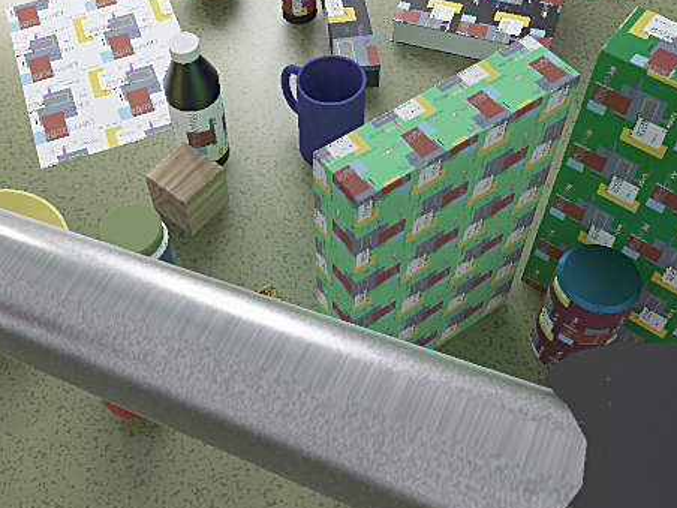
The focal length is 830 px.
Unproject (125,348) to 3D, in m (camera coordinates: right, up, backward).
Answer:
(-0.071, -0.032, -0.275)

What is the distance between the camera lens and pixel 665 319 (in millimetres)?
747

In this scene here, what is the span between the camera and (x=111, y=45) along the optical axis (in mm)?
1027

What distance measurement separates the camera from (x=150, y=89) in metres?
0.985

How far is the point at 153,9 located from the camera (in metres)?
1.064

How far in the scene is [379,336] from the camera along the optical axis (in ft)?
0.891

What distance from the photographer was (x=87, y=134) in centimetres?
94.5

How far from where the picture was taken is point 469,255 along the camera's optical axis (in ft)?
2.245

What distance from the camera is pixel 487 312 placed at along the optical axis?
2.678 feet

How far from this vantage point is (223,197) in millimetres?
877

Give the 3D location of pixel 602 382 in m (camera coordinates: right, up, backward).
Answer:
(0.071, -0.035, -0.238)
